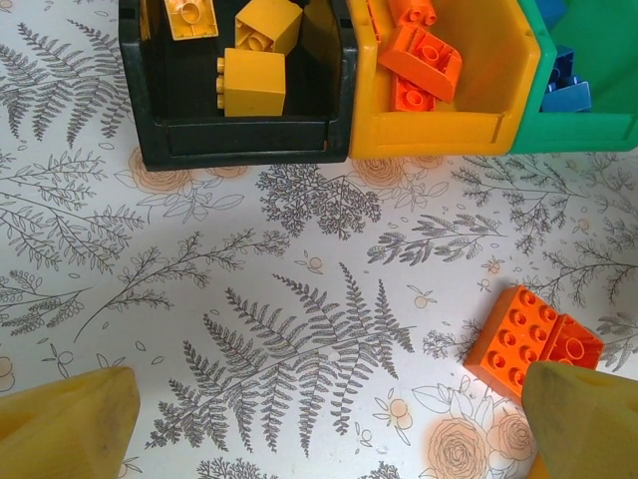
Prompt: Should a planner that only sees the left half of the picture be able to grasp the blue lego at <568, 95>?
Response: no

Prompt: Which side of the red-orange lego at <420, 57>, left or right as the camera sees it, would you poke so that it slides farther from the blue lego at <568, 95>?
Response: right

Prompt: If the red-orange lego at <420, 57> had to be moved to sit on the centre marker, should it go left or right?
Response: left

